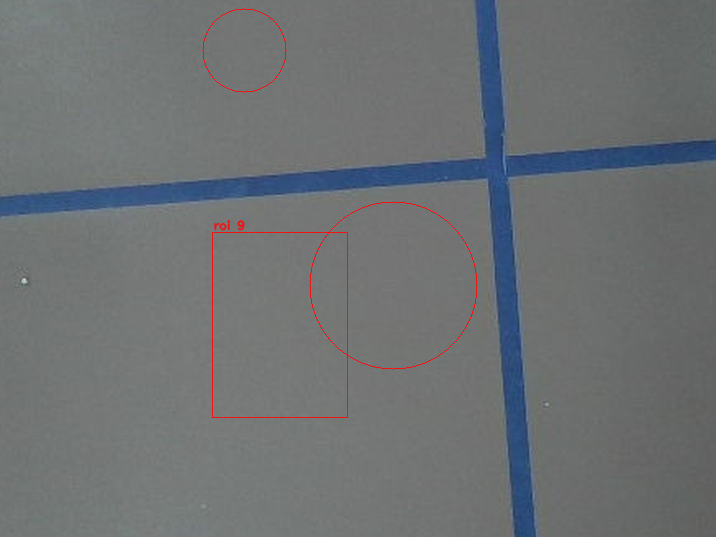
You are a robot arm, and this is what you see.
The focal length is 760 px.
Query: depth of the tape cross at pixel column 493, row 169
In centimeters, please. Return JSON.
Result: {"result_cm": 36}
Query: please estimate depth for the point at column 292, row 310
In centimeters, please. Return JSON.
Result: {"result_cm": 37}
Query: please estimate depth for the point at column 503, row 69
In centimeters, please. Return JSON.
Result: {"result_cm": 36}
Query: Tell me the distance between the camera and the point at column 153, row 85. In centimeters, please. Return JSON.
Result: {"result_cm": 38}
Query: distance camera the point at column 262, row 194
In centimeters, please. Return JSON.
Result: {"result_cm": 37}
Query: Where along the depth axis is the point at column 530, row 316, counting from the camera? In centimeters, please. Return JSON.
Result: {"result_cm": 36}
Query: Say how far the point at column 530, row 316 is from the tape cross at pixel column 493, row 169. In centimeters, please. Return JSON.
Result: {"result_cm": 7}
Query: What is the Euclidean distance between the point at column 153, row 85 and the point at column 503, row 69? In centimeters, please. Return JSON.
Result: {"result_cm": 17}
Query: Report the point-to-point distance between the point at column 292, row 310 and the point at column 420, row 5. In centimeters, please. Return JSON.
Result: {"result_cm": 16}
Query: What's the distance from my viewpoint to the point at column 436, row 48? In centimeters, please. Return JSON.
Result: {"result_cm": 36}
